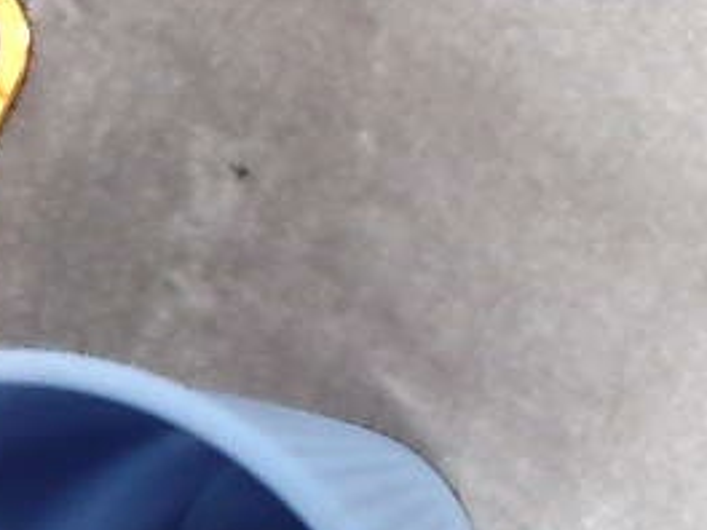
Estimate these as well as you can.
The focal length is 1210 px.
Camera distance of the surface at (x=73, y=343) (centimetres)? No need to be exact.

23

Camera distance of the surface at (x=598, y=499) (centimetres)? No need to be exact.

20

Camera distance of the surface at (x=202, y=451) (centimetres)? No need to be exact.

20

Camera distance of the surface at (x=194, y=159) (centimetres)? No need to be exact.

23

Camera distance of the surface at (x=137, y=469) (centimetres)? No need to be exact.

20

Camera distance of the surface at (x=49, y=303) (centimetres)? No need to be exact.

23

